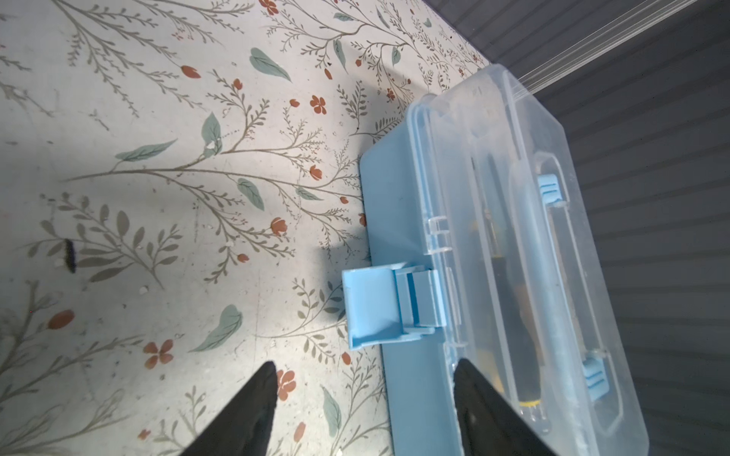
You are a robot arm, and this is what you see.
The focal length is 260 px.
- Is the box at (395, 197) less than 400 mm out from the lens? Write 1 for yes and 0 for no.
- 1
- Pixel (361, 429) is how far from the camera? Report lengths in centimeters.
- 18.5 cm
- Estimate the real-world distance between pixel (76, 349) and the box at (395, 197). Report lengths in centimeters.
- 18.6 cm
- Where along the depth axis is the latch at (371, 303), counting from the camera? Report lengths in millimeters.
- 169 mm
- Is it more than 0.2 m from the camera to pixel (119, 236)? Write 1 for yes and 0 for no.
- 0
